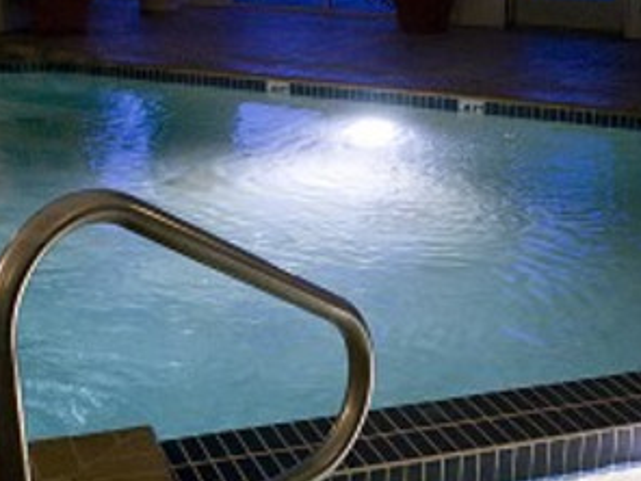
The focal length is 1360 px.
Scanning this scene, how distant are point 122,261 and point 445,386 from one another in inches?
70.3

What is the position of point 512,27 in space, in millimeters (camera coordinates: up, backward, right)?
(1841, -11668, 1657)

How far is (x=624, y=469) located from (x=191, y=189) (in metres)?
3.53

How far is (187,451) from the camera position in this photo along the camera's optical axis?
345 cm

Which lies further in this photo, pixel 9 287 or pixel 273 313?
pixel 273 313

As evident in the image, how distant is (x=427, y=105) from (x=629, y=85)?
4.63ft

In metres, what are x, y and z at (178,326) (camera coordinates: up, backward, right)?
(-0.32, -5.03, -0.52)

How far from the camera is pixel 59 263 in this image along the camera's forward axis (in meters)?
5.71

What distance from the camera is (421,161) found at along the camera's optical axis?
293 inches

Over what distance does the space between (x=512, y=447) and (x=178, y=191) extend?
350 cm

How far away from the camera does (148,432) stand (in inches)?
134

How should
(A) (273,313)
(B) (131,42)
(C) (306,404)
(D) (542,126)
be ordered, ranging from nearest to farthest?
(C) (306,404)
(A) (273,313)
(D) (542,126)
(B) (131,42)

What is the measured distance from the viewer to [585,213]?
649 centimetres

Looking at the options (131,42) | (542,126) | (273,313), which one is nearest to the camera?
(273,313)

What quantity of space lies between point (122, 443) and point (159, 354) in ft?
4.74

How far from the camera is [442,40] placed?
35.5 ft

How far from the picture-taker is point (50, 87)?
9258 mm

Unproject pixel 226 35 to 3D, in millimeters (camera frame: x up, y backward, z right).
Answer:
(1591, -10628, -728)

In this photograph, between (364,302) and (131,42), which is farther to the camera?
(131,42)

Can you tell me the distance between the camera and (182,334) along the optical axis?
4.95 metres

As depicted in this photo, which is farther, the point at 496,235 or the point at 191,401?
the point at 496,235

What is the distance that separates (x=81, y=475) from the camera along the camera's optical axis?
10.3 feet

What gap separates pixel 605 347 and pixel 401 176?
2.44m
